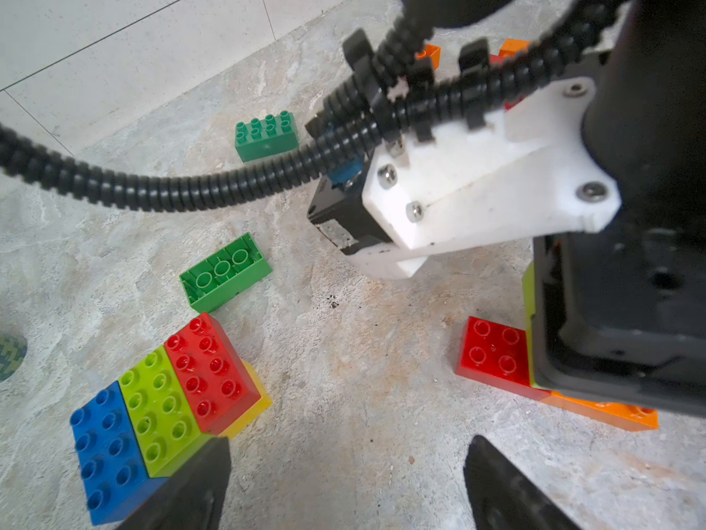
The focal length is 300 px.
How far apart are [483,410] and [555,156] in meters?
0.14

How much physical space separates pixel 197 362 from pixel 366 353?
0.11m

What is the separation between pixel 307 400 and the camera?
7.50 inches

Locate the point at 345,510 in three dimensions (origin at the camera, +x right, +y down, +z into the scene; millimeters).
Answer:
(-4, 126, 158)

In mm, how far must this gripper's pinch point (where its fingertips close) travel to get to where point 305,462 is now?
101

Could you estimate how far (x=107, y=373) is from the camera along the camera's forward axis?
22.1 cm

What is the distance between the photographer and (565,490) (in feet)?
0.48

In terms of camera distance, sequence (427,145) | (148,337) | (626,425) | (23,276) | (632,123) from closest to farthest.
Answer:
(632,123), (427,145), (626,425), (148,337), (23,276)

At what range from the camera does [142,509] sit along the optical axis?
0.197 feet

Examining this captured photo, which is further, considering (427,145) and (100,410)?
(100,410)

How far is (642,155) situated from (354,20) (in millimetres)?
473

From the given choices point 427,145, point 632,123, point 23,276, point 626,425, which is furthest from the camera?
point 23,276

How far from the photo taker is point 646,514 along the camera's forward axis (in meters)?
0.14

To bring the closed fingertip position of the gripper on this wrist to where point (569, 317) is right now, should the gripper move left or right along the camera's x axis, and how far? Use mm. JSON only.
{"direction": "right", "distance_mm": 60}

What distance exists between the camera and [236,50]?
44.5 cm

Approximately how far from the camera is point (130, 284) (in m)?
0.26

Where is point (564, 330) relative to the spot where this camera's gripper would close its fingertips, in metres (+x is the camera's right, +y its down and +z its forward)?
(0.062, -0.037, -0.008)

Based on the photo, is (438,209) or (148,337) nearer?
(438,209)

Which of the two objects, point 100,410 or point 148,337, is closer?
point 100,410

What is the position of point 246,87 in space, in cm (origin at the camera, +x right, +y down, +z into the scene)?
(-13.9, -21.4, 39.0)

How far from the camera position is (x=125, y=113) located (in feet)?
1.34

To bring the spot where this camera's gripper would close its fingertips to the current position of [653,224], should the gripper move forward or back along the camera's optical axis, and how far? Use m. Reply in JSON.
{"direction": "back", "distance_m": 0.019}

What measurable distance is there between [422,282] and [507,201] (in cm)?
13.6

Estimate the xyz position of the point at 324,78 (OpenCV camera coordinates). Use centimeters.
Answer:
(-3.6, -21.3, 37.1)

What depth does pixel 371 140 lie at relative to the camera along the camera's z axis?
0.08 m

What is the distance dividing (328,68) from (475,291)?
1.065 feet

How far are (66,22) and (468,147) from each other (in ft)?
1.59
